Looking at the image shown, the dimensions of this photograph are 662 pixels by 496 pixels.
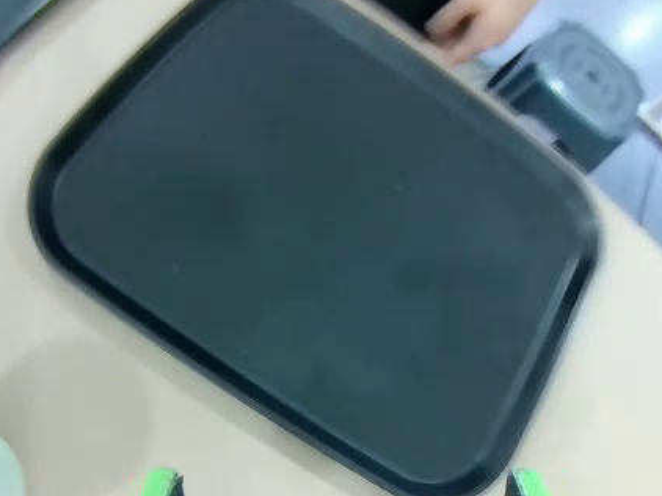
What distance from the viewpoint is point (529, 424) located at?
0.340 meters

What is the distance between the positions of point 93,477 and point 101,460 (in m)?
0.011

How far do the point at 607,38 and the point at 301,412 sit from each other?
1.875m

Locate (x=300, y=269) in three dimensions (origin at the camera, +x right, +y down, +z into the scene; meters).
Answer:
(-0.019, 0.013, 0.343)

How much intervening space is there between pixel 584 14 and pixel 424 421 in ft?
6.040

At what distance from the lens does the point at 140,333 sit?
0.315 metres

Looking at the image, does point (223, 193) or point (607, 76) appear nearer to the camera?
point (223, 193)

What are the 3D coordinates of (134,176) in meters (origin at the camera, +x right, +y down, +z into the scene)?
(-0.121, -0.046, 0.335)

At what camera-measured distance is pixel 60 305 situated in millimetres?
309

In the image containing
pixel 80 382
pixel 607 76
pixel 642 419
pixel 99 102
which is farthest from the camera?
pixel 607 76

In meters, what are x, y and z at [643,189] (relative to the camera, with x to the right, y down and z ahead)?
(0.941, -0.199, 1.536)

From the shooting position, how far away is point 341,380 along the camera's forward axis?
330 millimetres

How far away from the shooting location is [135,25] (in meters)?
0.369

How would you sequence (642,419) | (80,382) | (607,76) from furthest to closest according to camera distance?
(607,76), (642,419), (80,382)

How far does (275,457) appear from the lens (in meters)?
0.314

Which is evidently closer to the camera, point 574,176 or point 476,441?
point 476,441

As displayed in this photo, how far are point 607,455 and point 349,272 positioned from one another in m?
0.233

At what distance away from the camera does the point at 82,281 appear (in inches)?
11.81

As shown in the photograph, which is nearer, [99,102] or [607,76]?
[99,102]

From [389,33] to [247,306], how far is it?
22.3cm

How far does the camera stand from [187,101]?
356 mm

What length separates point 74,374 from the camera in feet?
0.985

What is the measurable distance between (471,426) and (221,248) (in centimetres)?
19.0
